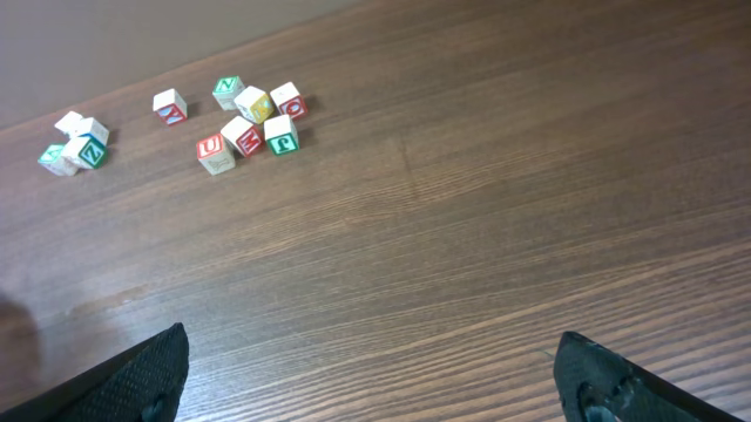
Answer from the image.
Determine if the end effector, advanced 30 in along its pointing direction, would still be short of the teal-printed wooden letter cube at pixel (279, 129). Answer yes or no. no
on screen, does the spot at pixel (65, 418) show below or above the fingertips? below
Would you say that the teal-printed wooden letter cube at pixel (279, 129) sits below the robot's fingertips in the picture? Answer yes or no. no
